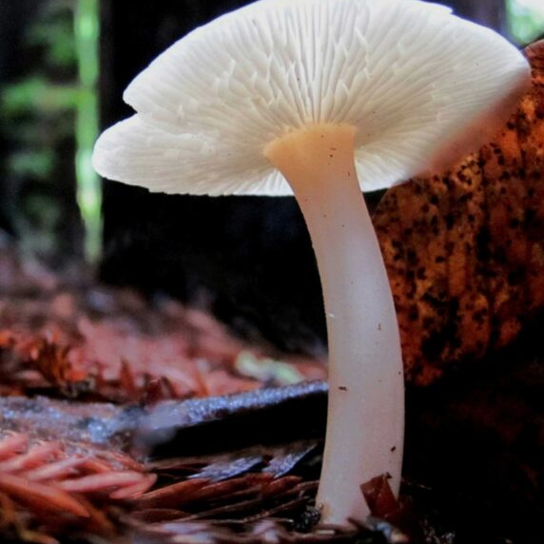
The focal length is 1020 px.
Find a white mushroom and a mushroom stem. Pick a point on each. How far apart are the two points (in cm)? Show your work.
White mushroom: pixel (325, 150), depth ≈ 14.7 cm
Mushroom stem: pixel (347, 319), depth ≈ 14.0 cm
Gap across the image ≈ 2.4 cm
Depth gap = 14.7 - 14.0 = 0.7 cm
Total distance = √(gap across the image² + depth gap²) = √(2.4² + 0.7²) = 2.5 cm
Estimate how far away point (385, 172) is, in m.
0.169
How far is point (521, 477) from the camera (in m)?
0.140
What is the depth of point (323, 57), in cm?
13.6
